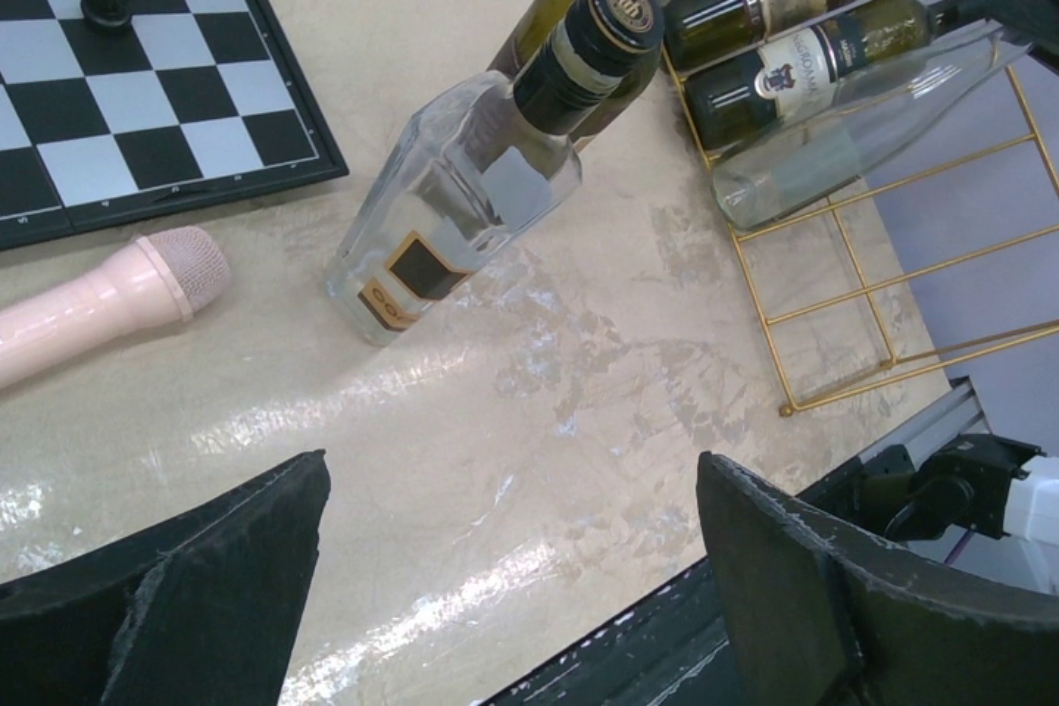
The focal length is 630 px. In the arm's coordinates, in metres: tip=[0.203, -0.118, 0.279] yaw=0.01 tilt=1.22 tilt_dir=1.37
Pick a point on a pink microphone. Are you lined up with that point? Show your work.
Pink microphone: pixel (61, 315)
Where the gripper would land if lowered straight down: (304, 524)
Error right in the image ~ -0.132 m
Error up in the image ~ 0.092 m
Image right, in the arm's axes = (cos(yaw), sin(yaw)) = (cos(0.01), sin(0.01)) = (1.000, 0.010)
Image up, in the arm's axes = (-sin(yaw), cos(yaw)) = (-0.010, 1.000)
Move = error right * image right + error up * image up = -0.132 * (1.000, 0.010) + 0.092 * (-0.010, 1.000) = (-0.133, 0.091) m
Goal = tip + move = (0.203, -0.118) + (-0.133, 0.091) = (0.070, -0.027) m
Distance to move = sqrt((-0.133)**2 + 0.091**2) = 0.161 m
Lined up (within 0.02 m)? 0.161 >= 0.02, so no
